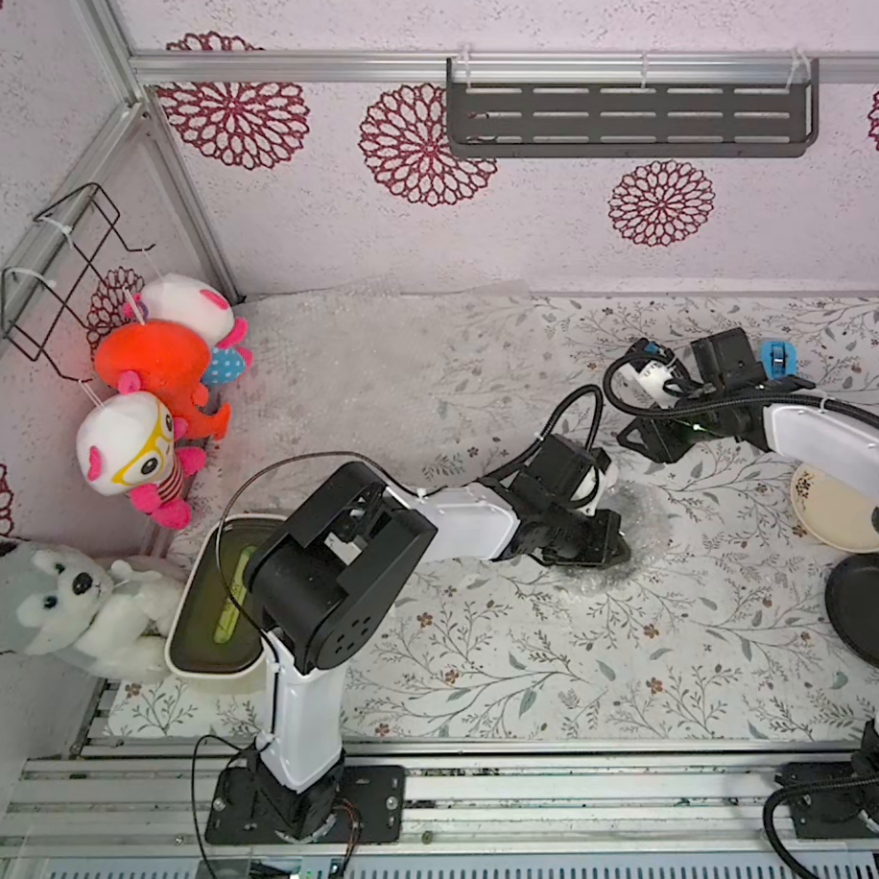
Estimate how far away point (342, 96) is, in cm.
99.5
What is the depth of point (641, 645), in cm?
86.8
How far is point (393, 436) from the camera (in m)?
1.051
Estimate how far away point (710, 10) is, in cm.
91.2
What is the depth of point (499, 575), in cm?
92.7
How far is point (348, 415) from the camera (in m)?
1.078
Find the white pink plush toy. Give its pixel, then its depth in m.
(192, 302), 0.961 m
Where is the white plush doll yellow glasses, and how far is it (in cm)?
(126, 443), 81.4 cm
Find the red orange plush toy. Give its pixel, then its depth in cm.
(161, 359), 89.8 cm
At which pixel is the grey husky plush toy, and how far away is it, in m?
(112, 620), 0.772 m
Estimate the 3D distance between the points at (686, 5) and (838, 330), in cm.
58.9
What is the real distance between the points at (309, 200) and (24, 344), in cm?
49.8
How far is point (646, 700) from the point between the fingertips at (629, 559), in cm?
16.8
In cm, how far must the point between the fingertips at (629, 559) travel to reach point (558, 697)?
18.8
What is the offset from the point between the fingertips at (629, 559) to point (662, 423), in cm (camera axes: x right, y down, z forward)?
3.3, -18.1, -6.1
